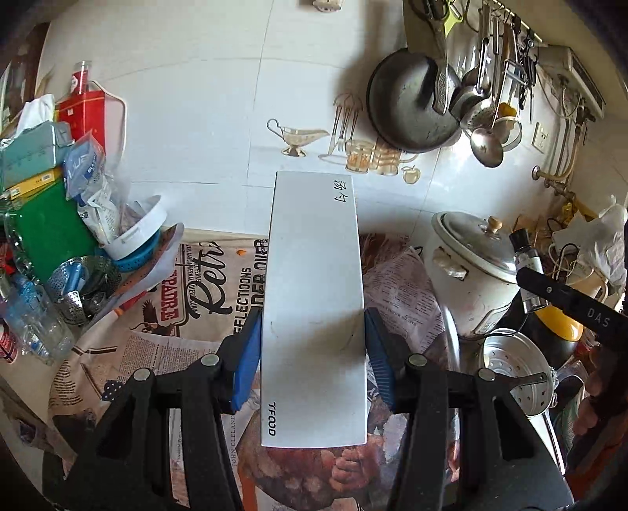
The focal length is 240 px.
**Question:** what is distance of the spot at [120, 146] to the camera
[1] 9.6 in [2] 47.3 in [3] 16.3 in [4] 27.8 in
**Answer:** [3] 16.3 in

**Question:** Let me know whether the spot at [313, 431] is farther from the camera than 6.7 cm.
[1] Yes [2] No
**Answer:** [1] Yes

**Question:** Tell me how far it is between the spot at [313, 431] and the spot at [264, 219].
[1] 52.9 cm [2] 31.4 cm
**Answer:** [1] 52.9 cm

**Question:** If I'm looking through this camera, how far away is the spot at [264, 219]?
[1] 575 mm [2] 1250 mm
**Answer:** [1] 575 mm

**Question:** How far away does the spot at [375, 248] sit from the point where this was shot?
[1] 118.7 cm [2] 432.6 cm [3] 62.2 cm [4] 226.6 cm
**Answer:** [3] 62.2 cm

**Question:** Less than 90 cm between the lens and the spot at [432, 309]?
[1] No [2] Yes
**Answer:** [2] Yes

